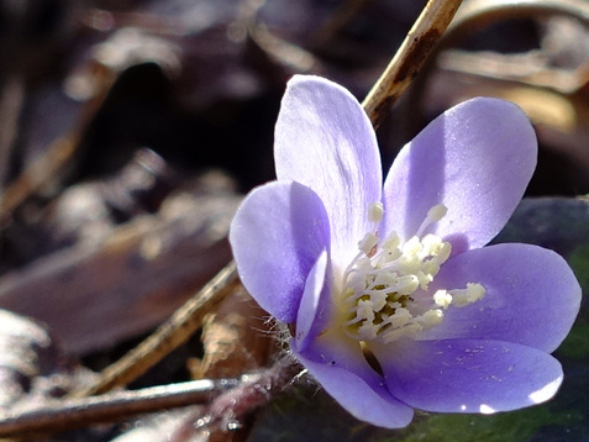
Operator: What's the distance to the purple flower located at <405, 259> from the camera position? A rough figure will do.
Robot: About 81 millimetres.
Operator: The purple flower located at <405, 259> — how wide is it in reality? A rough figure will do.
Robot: About 23 millimetres.
